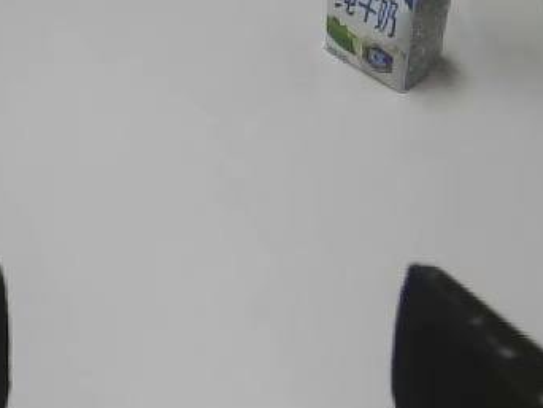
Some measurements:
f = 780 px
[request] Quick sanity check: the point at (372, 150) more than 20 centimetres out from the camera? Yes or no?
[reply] yes
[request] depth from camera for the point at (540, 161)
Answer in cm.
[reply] roughly 46.5 centimetres
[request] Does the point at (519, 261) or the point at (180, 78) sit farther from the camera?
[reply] the point at (180, 78)
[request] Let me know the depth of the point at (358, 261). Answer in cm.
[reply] roughly 42.0 centimetres
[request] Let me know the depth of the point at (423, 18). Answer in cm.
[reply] roughly 44.7 centimetres
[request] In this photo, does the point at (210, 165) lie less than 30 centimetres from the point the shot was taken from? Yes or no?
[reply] no
